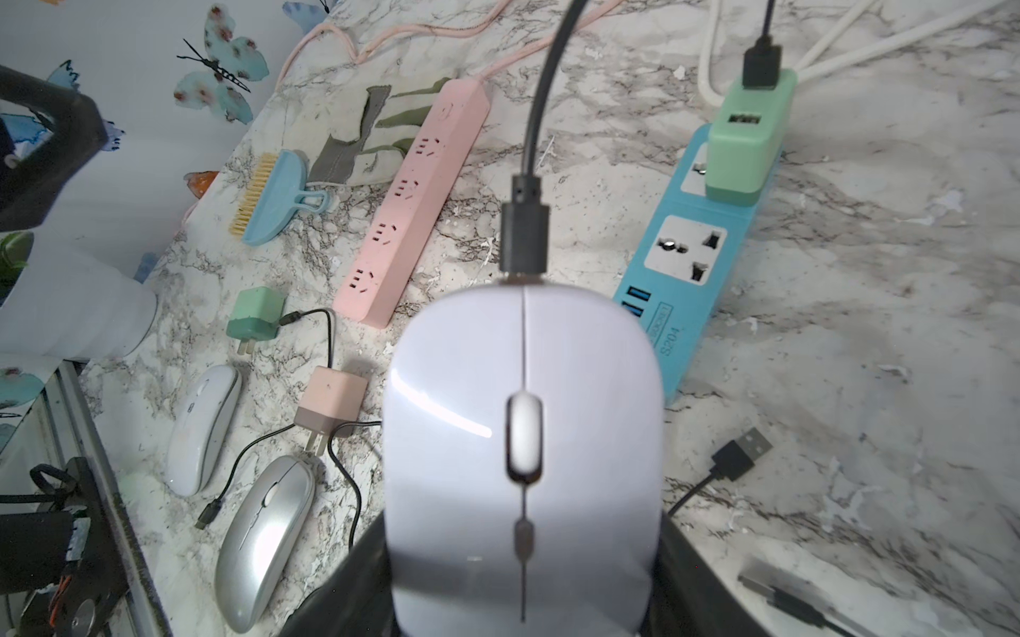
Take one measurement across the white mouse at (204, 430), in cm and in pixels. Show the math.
Actual size: about 4.6 cm
Opposite edges: (177, 420), (223, 437)
Size in the image = sqrt((223 - 177)^2 + (437 - 420)^2) = 49 px
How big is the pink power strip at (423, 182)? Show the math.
Actual size: about 22.6 cm
Opposite edges: (356, 320), (474, 79)
Size in the image = sqrt((474 - 356)^2 + (320 - 79)^2) = 268 px
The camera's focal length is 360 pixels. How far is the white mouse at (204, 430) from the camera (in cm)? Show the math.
Depth = focal length * actual size / size in the image = 360 * 4.6 / 49 = 33.8 cm
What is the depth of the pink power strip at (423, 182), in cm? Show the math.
Depth = focal length * actual size / size in the image = 360 * 22.6 / 268 = 30.4 cm
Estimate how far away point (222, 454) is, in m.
0.332
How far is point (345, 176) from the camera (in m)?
0.391
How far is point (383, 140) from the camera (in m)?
0.376
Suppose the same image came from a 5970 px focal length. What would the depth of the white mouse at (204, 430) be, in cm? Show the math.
Depth = focal length * actual size / size in the image = 5970 * 4.6 / 49 = 560.4 cm
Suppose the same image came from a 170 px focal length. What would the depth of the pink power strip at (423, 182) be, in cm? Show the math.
Depth = focal length * actual size / size in the image = 170 * 22.6 / 268 = 14.3 cm
